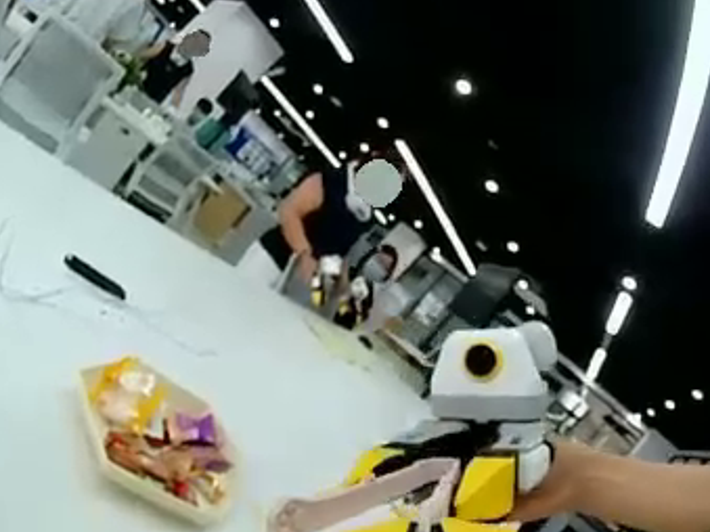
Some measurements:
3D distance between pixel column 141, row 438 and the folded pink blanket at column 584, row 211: Not in this picture
pixel column 342, row 365 depth estimate: 143cm
wrapped snacks pixel: column 166, row 438
